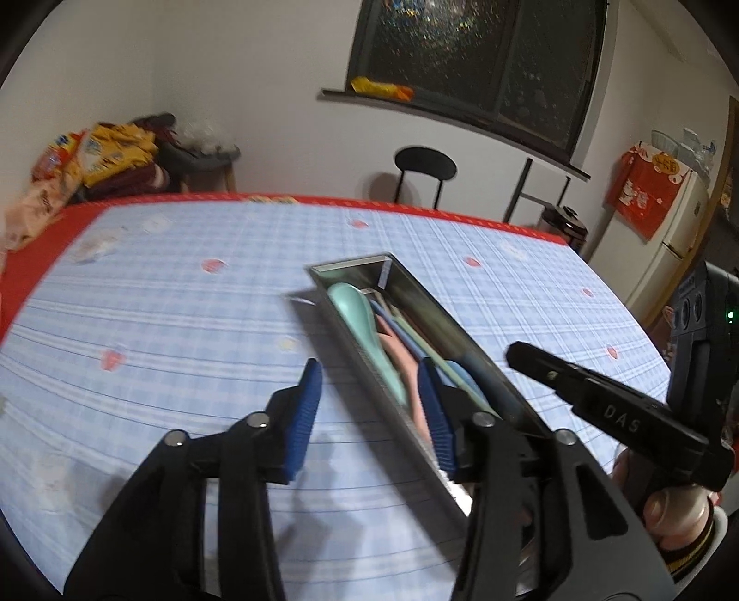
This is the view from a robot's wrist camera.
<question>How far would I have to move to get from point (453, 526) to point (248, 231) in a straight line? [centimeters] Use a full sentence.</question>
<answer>Taking depth into account, point (453, 526) and point (248, 231) are 40.3 centimeters apart.</answer>
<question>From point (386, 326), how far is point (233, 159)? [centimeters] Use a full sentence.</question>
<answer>Going straight from point (386, 326) to point (233, 159) covers 95.3 centimeters.</answer>
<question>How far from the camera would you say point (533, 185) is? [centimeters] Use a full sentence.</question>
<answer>Measured from the camera, point (533, 185) is 129.6 centimeters away.</answer>
